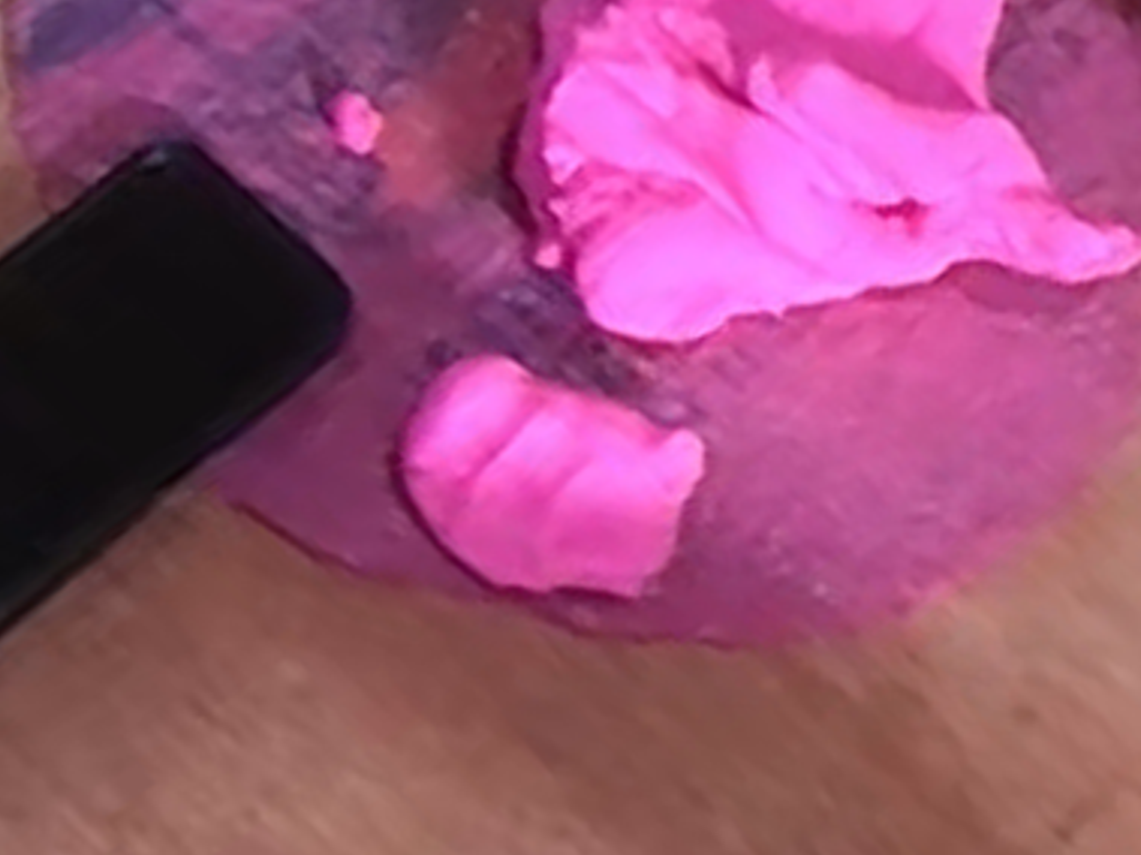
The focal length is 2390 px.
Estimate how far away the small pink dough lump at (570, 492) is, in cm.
60.8
